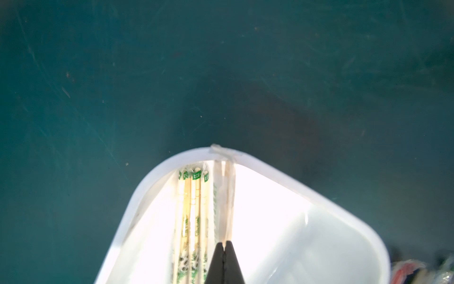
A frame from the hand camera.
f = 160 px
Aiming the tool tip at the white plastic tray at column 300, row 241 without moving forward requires seven centimetres to the right and five centimetres down.
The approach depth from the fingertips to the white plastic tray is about three centimetres.
